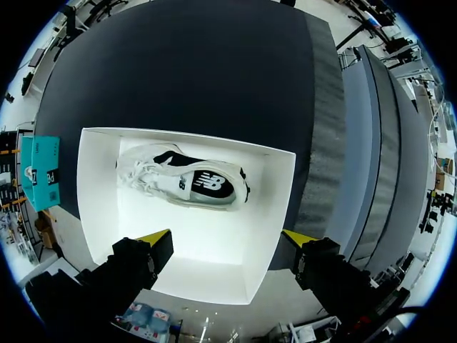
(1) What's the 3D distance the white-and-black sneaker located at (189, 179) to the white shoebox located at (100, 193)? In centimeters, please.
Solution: roughly 23.7 cm
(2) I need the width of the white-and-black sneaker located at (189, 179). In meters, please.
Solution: roughly 0.087 m
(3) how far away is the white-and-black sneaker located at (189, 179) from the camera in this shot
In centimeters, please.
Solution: roughly 24.7 cm
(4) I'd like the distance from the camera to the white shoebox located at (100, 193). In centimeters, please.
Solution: roughly 25.9 cm
